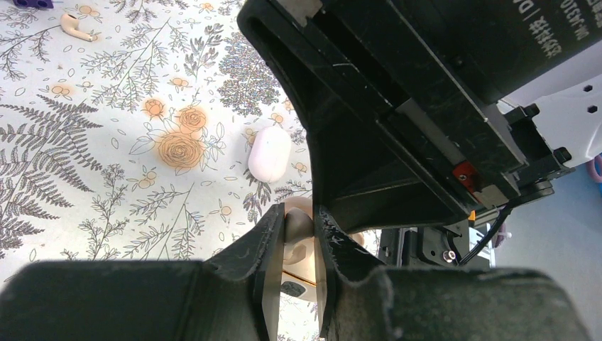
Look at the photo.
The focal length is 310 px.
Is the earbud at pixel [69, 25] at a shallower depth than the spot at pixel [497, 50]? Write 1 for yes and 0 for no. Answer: 0
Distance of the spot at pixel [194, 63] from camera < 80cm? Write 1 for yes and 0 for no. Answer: 1
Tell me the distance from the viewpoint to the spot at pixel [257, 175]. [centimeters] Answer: Maybe 31.0cm.
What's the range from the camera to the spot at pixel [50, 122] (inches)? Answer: About 10.7in from the camera.
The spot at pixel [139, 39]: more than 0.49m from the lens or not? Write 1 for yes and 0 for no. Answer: 0
